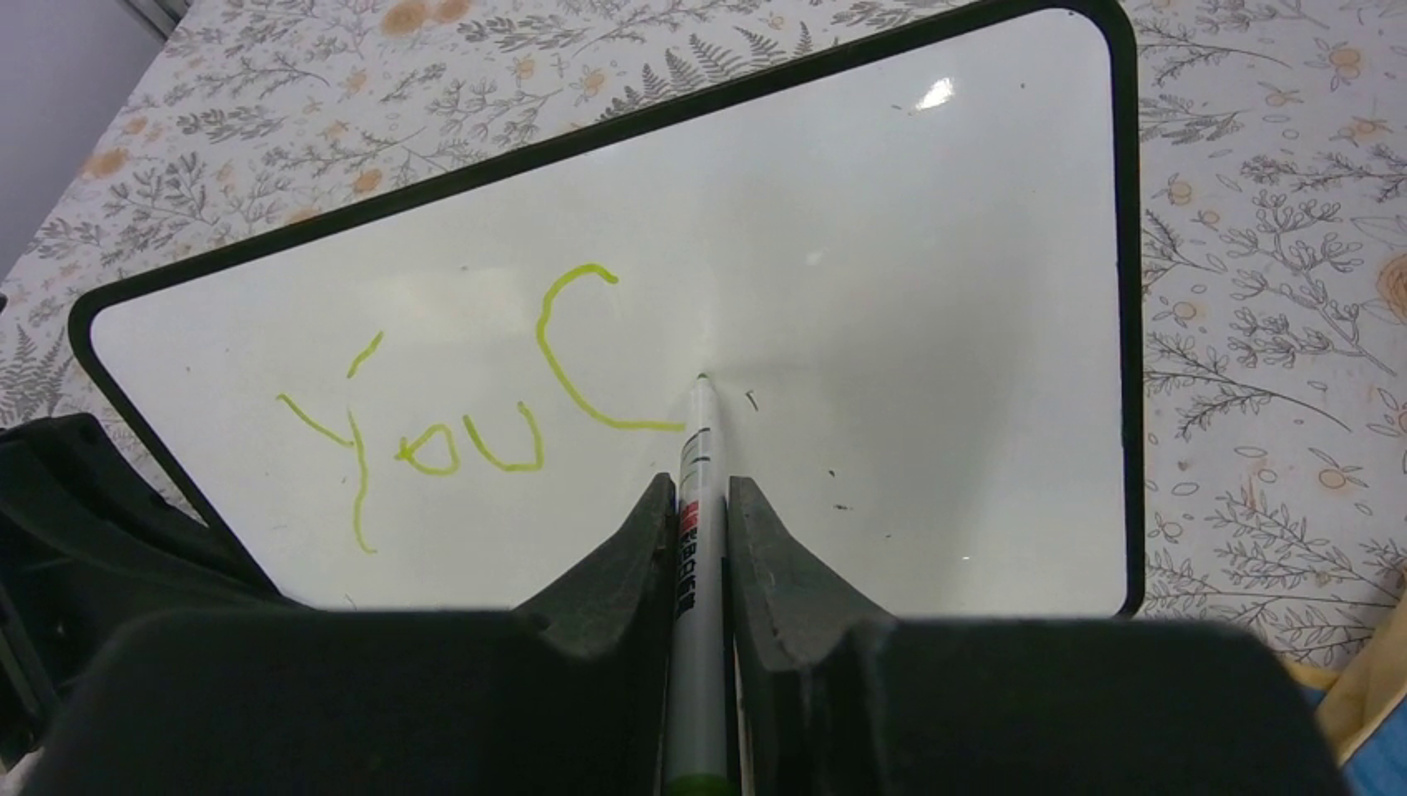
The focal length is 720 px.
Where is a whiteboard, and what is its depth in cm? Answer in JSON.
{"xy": [847, 239], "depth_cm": 18.8}
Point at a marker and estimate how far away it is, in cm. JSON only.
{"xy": [696, 713], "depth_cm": 8.6}
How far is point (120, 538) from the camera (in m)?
0.243
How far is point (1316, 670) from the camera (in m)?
0.257
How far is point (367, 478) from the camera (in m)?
0.229
